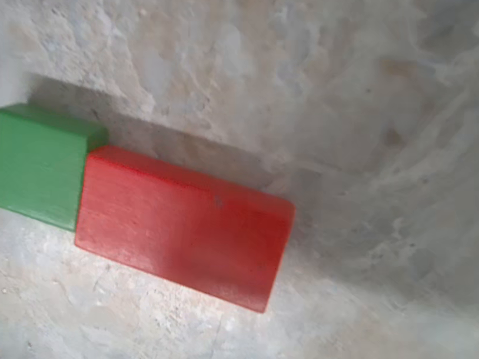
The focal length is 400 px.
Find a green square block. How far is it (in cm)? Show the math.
Position in the image: (39, 165)
Edge pixels: (21, 214), (57, 111)
Span in the image = sqrt((57 - 21)^2 + (214 - 111)^2) = 109 px
Actual span ≈ 3.2 cm
Depth = focal length * actual span / span in the image = 400 * 3.2 / 109 = 11.7 cm
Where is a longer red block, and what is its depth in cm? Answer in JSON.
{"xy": [182, 225], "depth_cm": 11.4}
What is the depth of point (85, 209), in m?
0.121
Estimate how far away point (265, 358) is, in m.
0.135
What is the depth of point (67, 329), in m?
0.152
